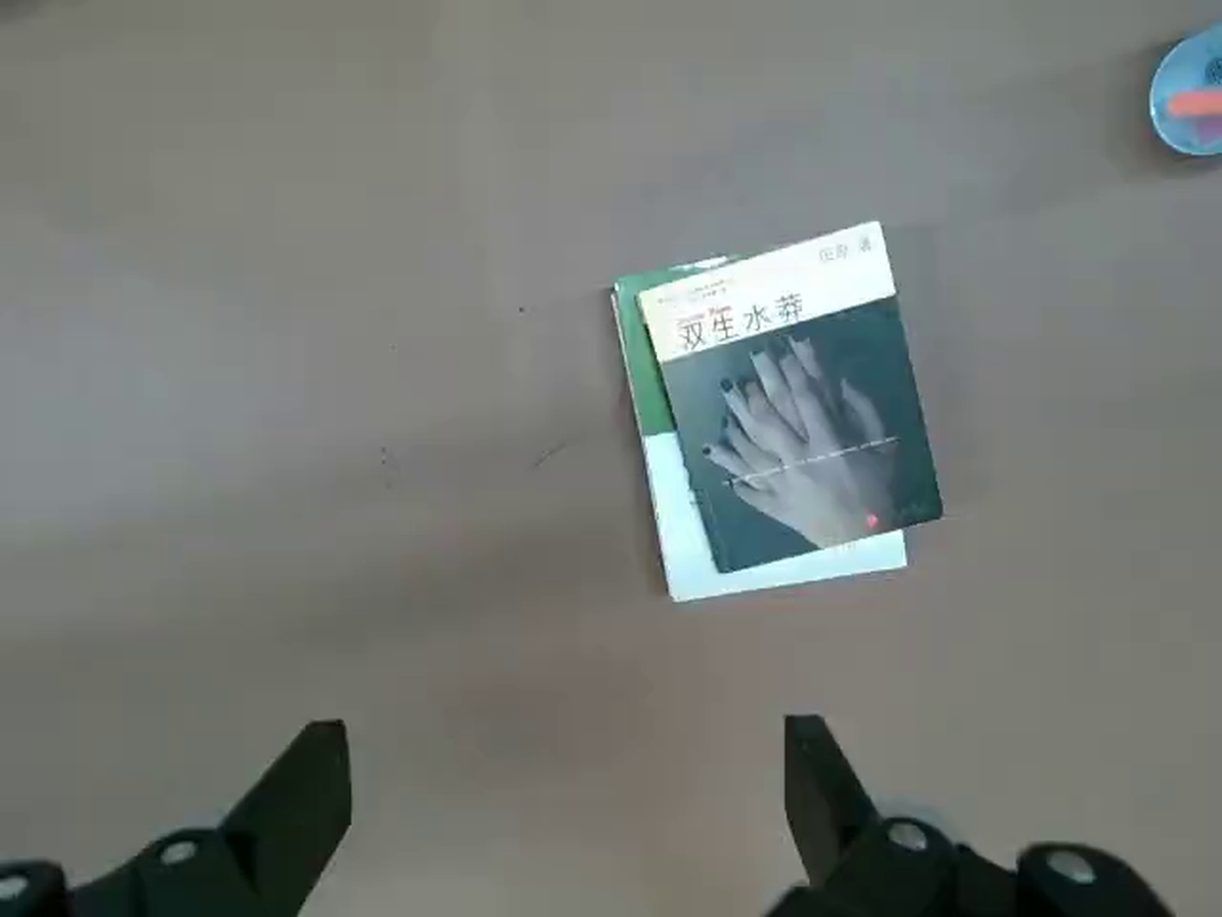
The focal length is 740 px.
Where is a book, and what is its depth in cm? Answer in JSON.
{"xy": [778, 344], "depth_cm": 50.3}
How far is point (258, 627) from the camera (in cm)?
61.3
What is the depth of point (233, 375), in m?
0.578
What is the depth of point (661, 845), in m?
0.629
